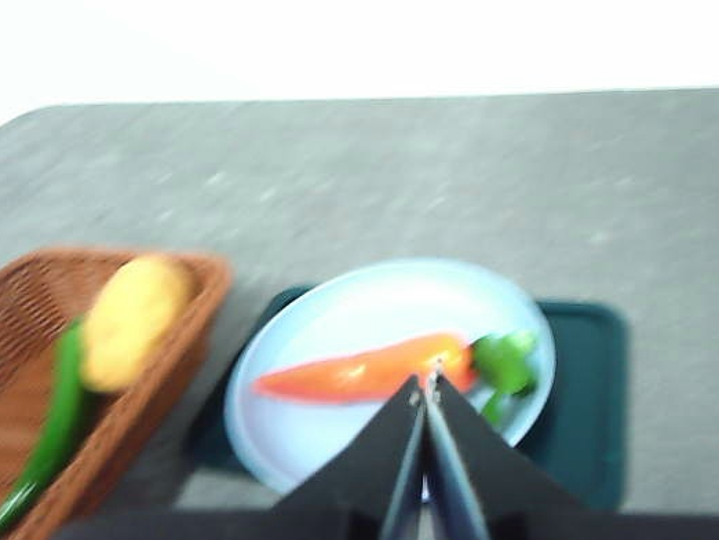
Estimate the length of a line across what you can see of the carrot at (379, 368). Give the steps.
Real span ≈ 14.0 cm
Opposite edges: (257, 378), (470, 361)
Span in the image = √((470 - 257)² + (378 - 361)²) = 214 px
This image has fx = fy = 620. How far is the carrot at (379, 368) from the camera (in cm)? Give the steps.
Distance = focal length × real span / span in the image = 620 × 14.0 / 214 = 40.6 cm
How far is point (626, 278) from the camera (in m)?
0.468
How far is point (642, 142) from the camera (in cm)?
61.8
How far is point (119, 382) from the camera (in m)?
0.397
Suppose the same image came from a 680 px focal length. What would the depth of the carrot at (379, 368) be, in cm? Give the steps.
Distance = focal length × real span / span in the image = 680 × 14.0 / 214 = 44.5 cm
